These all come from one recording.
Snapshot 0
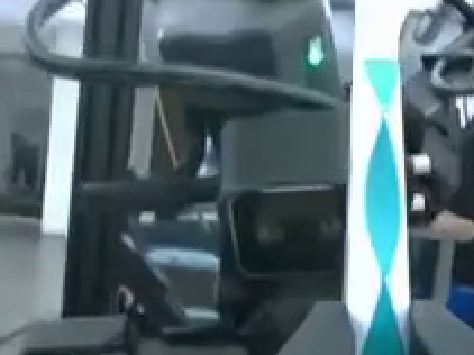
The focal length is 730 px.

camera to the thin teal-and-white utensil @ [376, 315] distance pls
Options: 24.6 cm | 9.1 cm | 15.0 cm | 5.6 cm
9.1 cm
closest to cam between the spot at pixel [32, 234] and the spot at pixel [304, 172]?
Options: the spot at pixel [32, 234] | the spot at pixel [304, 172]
the spot at pixel [304, 172]
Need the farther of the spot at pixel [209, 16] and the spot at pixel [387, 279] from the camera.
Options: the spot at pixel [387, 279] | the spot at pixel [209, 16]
the spot at pixel [209, 16]
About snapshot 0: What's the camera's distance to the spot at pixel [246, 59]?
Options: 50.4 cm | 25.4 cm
25.4 cm
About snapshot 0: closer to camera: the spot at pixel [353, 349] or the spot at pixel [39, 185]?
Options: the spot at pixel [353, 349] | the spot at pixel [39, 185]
the spot at pixel [353, 349]
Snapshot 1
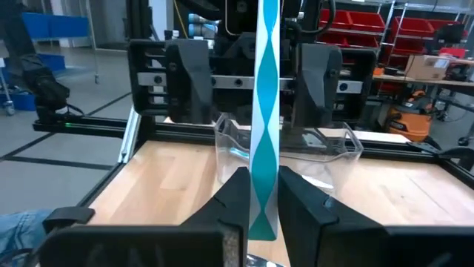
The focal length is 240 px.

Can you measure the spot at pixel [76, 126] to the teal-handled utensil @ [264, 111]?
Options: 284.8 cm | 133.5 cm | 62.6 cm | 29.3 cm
62.6 cm
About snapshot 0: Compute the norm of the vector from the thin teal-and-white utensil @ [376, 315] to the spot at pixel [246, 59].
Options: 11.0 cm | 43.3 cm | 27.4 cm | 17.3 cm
17.3 cm
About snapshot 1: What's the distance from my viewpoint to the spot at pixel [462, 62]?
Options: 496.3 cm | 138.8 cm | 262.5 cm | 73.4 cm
262.5 cm
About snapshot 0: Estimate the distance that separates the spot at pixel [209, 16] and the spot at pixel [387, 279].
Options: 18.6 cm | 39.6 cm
18.6 cm
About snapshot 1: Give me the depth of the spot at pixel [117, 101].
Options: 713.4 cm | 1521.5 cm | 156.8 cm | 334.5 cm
334.5 cm
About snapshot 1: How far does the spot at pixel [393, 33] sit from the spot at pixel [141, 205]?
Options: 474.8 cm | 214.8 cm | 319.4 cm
474.8 cm
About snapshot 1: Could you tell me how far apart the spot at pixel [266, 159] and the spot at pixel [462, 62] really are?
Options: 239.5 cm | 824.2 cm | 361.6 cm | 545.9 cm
361.6 cm
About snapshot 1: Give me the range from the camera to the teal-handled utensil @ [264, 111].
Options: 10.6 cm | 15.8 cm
10.6 cm
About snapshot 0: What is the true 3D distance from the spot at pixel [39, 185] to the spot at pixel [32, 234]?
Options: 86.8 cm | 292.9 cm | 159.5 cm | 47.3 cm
47.3 cm
